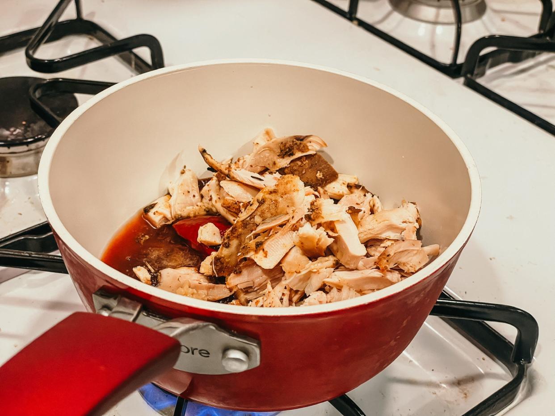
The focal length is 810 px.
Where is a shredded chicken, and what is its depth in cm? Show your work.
Position in the image: (288, 230)
Edges: (144, 215), (437, 246)
Span in the image = √((437 − 144)² + (246 − 215)²) = 295 px
Physical span ≈ 12.8 cm
Distance from the camera = focal length × physical span ÷ span in the image = 810 × 12.8 ÷ 295 = 35.1 cm
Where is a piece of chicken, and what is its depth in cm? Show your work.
Position in the image: (254, 217)
Edges: (215, 270), (298, 178)
Span in the image = √((298 − 215)² + (270 − 178)²) = 124 px
Physical span ≈ 5.5 cm
Distance from the camera = focal length × physical span ÷ span in the image = 810 × 5.5 ÷ 124 = 35.9 cm
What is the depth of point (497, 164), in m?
0.460
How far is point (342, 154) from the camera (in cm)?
41.9
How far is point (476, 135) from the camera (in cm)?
48.0
